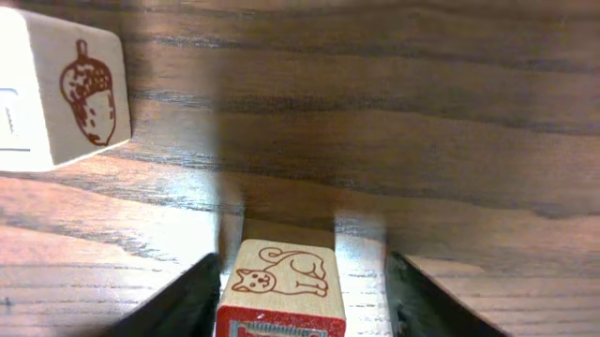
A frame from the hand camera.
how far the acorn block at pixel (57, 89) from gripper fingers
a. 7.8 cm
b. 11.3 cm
a
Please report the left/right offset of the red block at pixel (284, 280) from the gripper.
Left 0.3 cm.
